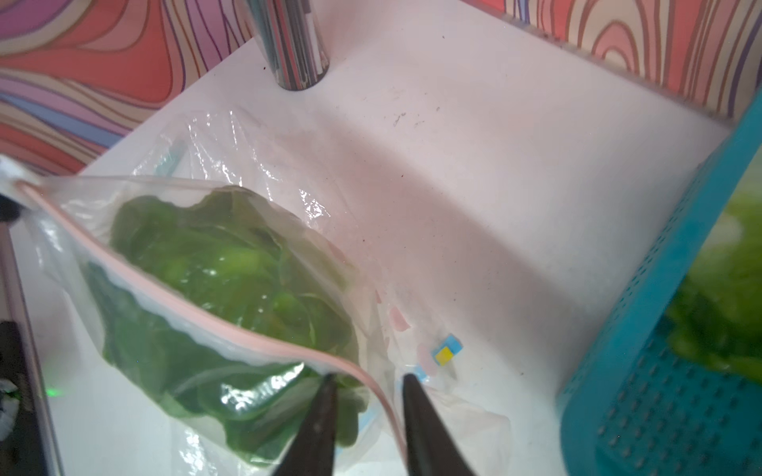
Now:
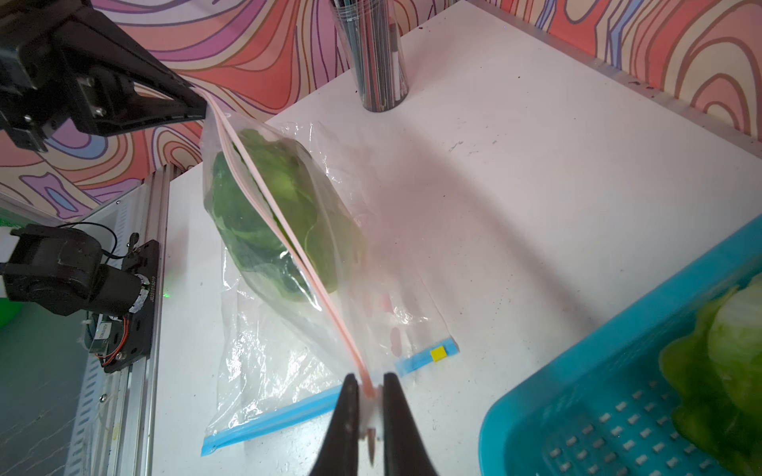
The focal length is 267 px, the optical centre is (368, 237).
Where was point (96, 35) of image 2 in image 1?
moved
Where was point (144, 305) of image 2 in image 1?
[17, 423]
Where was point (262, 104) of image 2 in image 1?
[136, 97]
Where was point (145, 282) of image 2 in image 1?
[9, 389]
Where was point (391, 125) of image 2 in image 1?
[321, 103]
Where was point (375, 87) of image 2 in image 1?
[292, 61]
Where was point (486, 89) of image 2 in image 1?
[415, 53]
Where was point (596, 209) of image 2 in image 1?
[548, 162]
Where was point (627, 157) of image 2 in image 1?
[559, 108]
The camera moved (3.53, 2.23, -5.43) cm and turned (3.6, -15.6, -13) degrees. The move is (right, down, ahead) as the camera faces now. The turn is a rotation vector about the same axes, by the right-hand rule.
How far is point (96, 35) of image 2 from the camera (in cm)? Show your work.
Match in image 1: it moved, so can't triangulate
Estimated depth ~ 17.2 cm
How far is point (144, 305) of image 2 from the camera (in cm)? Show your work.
Match in image 1: (17, 423)
Lens distortion: small, but non-square pixels can throw off triangulation
Estimated depth ~ 40.7 cm
